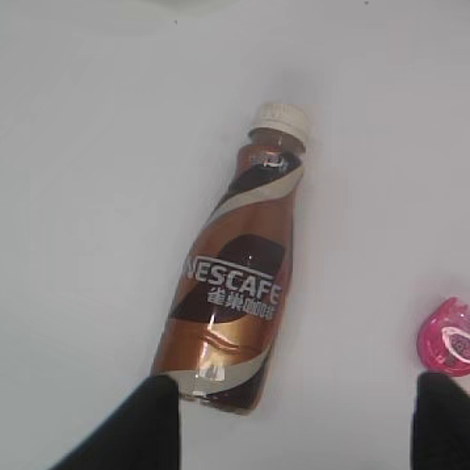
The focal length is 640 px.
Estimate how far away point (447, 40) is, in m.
0.394
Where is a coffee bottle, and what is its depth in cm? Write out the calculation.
Position in the image: (240, 265)
Edges: (200, 403), (285, 105)
Span in the image = √((285 − 200)² + (403 − 105)²) = 310 px
True span ≈ 15.9 cm
Distance from the camera = focal length × true span ÷ span in the image = 640 × 15.9 ÷ 310 = 32.8 cm
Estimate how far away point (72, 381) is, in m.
0.358
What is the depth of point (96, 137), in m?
0.385
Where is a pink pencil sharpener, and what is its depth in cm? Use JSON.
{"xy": [461, 340], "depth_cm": 34.5}
